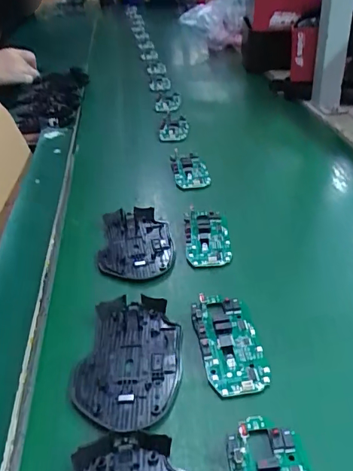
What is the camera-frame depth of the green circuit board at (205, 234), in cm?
46.6
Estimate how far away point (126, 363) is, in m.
0.325
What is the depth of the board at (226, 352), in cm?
34.0
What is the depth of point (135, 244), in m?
0.449
